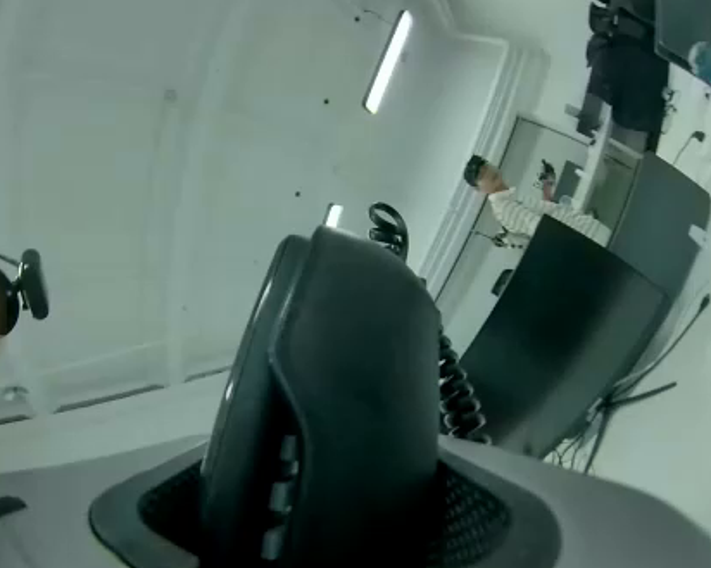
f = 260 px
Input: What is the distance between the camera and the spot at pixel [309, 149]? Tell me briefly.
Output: The distance from the camera to the spot at pixel [309, 149] is 2.737 m.
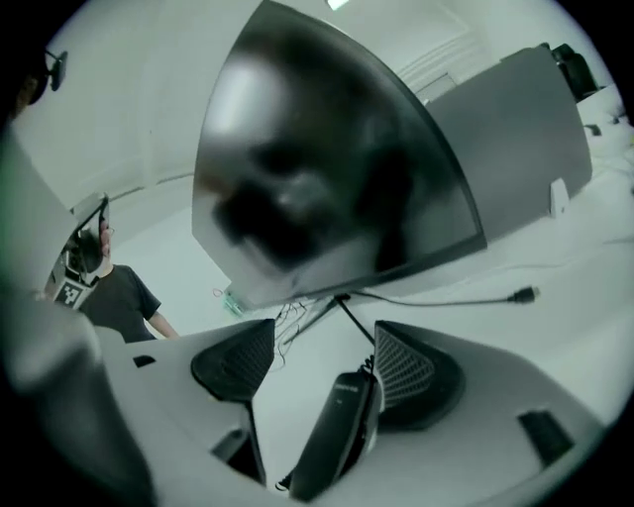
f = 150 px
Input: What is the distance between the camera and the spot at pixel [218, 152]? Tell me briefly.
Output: The distance from the camera to the spot at pixel [218, 152] is 0.192 m.
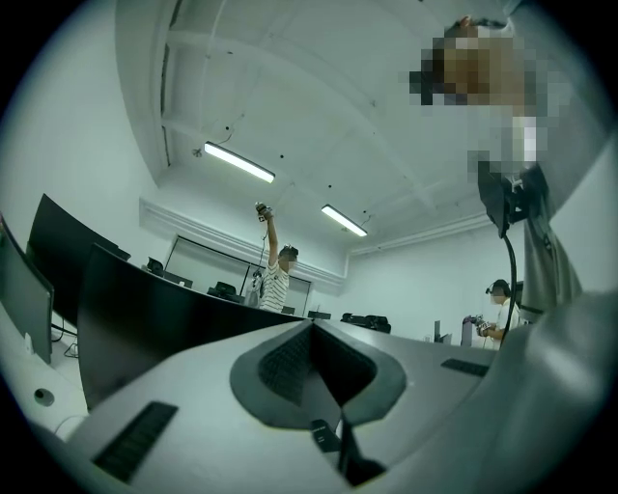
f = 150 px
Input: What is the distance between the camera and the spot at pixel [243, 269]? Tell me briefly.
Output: The distance from the camera to the spot at pixel [243, 269] is 3.264 m.
